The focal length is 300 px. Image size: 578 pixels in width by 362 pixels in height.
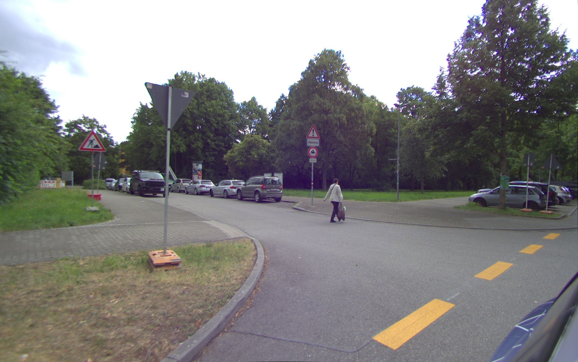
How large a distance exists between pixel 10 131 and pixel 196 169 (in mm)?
34078

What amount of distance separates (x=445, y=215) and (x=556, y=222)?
3.86 metres

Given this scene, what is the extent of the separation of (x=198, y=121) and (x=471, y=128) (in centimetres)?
3825

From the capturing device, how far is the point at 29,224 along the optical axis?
7.38m

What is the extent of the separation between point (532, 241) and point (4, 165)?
16.0 metres

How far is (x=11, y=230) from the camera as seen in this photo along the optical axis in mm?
6912

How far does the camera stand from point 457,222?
11317 millimetres

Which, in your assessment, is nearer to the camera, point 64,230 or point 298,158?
point 64,230

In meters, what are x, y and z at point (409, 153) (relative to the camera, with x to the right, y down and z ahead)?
(13.15, -2.47, 31.59)

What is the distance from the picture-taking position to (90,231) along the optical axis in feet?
23.7

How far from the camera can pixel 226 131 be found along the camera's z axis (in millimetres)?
49224

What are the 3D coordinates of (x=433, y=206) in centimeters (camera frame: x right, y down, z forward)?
(811, 153, 1635)

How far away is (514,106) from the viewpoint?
1540 cm

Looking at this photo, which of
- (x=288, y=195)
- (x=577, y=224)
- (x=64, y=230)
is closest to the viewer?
(x=64, y=230)

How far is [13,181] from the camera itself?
462 inches

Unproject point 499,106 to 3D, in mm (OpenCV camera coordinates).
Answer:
(10004, -3184, 13932)

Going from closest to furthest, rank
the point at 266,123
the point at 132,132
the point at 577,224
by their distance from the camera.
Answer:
the point at 577,224 → the point at 266,123 → the point at 132,132

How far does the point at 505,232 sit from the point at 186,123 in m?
43.5

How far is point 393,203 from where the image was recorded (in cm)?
1758

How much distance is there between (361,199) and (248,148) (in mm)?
22237

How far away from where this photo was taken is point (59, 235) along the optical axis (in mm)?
6681

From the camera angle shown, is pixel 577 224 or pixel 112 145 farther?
pixel 112 145

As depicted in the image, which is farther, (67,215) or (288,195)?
(288,195)
